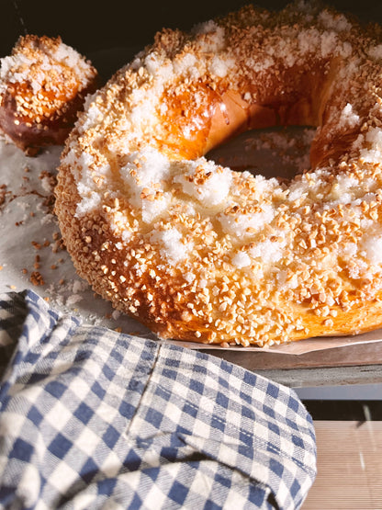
Q: Work out how far the hole in center of ring at x=268, y=152 is from the camera's viewpoint.
A) 269.5 cm B) 56.0 cm C) 122.9 cm
A: B) 56.0 cm
